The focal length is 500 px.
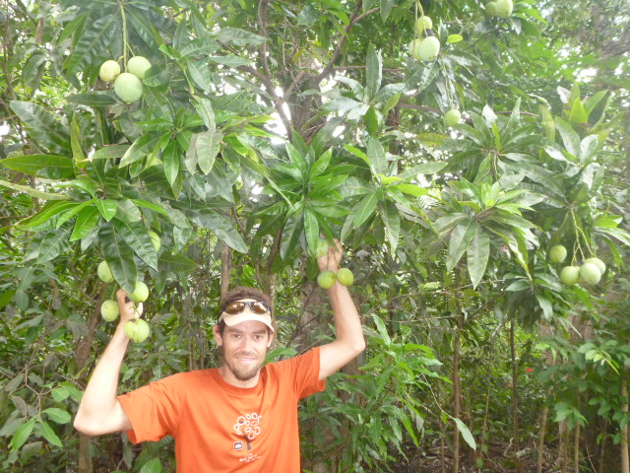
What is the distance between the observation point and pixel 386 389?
97.6 inches

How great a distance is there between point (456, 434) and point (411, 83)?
3067 millimetres

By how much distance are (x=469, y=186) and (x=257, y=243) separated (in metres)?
0.83

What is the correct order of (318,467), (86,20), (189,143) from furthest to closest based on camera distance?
(318,467), (86,20), (189,143)

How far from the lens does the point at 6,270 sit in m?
2.72

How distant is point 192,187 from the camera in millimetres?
1517

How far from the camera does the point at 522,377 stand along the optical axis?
5590 millimetres

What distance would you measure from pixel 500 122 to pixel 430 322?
1.72m

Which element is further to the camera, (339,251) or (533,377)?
(533,377)

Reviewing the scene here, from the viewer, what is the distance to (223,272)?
270 cm

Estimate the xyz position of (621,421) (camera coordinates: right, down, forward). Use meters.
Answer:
(2.00, 1.20, 3.27)

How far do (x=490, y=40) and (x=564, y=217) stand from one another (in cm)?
106

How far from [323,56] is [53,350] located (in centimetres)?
239

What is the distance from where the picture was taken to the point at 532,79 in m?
3.21

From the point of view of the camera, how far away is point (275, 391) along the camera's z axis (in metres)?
2.08

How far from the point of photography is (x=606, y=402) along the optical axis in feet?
11.2

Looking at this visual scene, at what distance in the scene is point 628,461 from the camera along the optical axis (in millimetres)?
3666

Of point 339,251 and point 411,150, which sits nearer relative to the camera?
point 339,251

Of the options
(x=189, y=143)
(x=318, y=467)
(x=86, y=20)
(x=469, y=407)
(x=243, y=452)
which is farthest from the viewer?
(x=469, y=407)

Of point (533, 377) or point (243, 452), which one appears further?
point (533, 377)

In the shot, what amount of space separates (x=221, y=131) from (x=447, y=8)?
179cm

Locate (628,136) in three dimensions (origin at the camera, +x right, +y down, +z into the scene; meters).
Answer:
(2.38, -0.76, 3.80)

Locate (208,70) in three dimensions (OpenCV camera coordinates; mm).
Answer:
(-304, -472, 1426)
